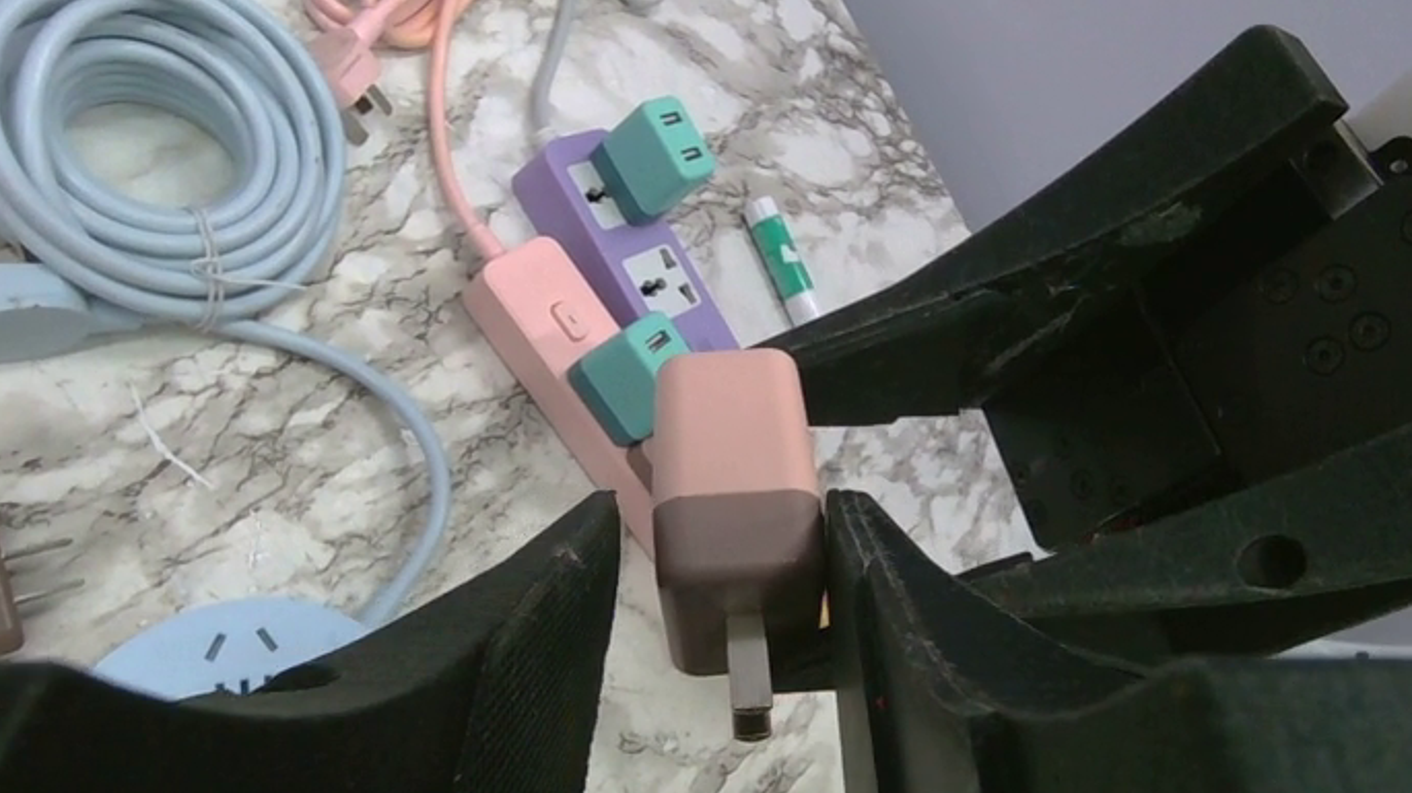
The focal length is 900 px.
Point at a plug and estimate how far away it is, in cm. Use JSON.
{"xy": [728, 447], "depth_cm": 14.3}
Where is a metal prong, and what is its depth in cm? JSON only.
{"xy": [747, 639], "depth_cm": 13.8}
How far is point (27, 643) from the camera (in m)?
0.249
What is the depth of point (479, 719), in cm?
7.2
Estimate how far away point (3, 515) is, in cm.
25.5
